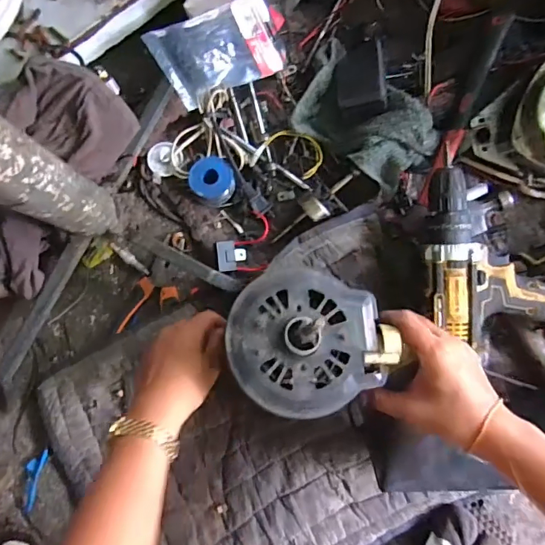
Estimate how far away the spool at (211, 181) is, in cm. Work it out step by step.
Edges: (213, 155), (212, 205)
True size ≈ 6.2 cm
Size in pixels = √((213 − 212)² + (205 − 155)²) = 50 px
Focal length ≈ 440 px
Depth = focal length × true size / size in pixels = 440 × 6.2 / 50 = 54.6 cm
